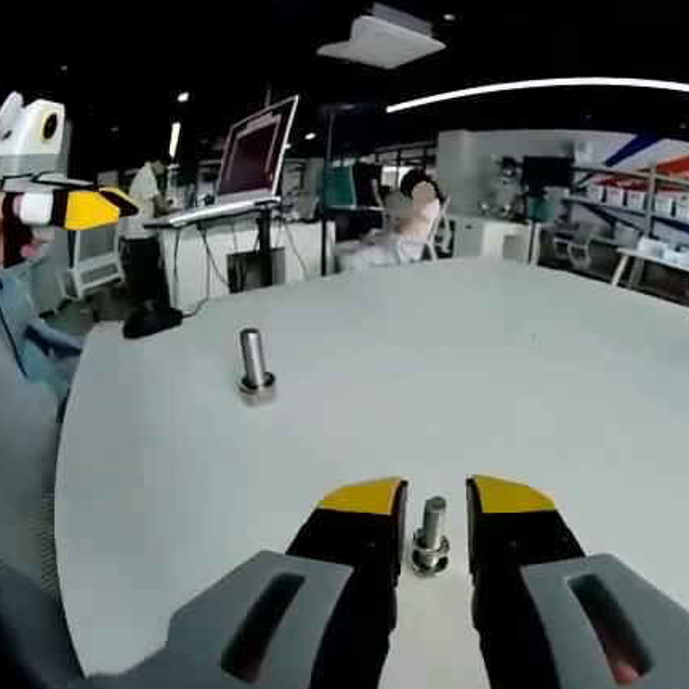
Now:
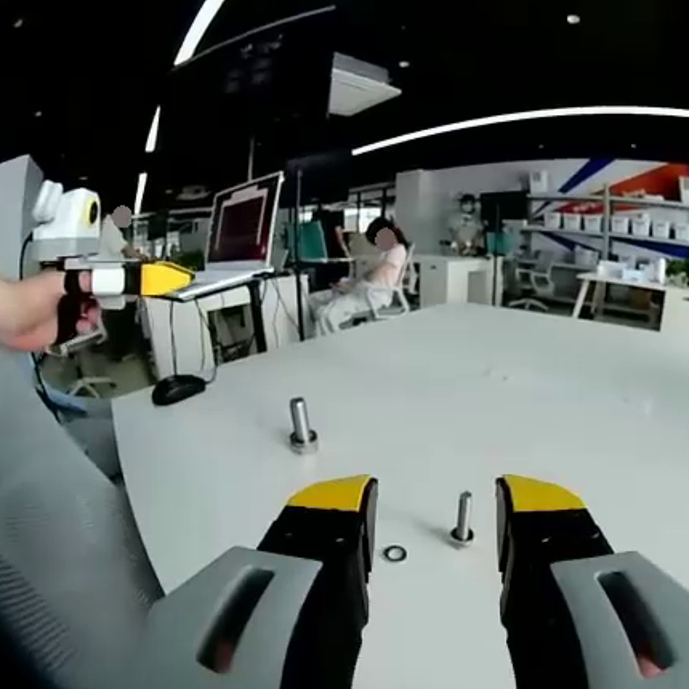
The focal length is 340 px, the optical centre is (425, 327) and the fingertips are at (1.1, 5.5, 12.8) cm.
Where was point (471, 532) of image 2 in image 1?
[445, 540]
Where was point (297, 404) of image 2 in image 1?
[249, 337]
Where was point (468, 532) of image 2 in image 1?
[441, 541]
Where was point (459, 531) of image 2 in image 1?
[426, 540]
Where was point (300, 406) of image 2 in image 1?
[253, 339]
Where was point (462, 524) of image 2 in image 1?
[430, 534]
